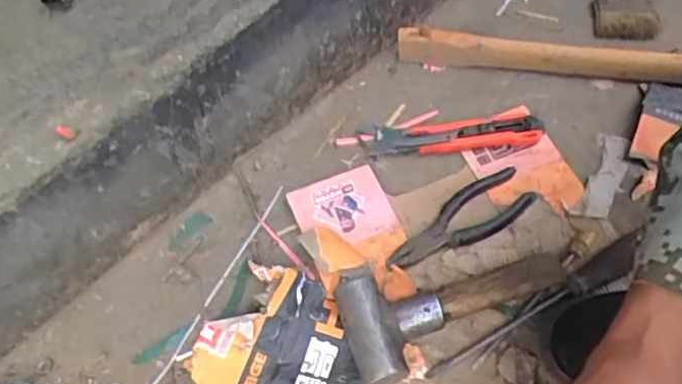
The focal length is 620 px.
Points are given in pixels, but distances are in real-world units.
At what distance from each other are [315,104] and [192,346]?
0.951 ft

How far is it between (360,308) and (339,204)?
0.128 metres

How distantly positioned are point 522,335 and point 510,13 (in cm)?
40.5

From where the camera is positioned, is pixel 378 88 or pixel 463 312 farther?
pixel 378 88

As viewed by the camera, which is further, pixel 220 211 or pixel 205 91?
pixel 220 211

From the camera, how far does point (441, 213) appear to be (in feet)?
1.971

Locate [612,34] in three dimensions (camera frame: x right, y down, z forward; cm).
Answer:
(31.2, -18.2, 70.6)

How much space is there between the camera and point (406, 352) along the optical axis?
542 mm

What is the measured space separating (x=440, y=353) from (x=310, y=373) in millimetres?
115

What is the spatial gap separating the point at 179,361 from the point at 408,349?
0.200 metres

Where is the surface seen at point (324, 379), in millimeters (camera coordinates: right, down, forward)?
(-14, 162, 538)

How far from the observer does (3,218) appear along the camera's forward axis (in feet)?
1.518

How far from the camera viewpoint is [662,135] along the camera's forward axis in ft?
2.063

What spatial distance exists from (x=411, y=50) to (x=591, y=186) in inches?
9.81

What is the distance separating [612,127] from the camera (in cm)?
65.5

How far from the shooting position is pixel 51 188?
481 millimetres

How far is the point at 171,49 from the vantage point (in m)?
0.518

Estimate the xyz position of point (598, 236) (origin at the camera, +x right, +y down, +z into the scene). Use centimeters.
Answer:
(24.1, 4.1, 57.9)

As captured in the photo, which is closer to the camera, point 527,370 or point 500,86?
point 527,370

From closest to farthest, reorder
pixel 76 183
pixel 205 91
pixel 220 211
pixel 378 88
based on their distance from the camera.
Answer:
pixel 76 183 < pixel 205 91 < pixel 220 211 < pixel 378 88

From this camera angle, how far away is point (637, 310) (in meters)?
0.326

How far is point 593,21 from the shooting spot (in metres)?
0.718

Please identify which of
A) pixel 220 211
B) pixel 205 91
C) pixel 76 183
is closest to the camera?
pixel 76 183
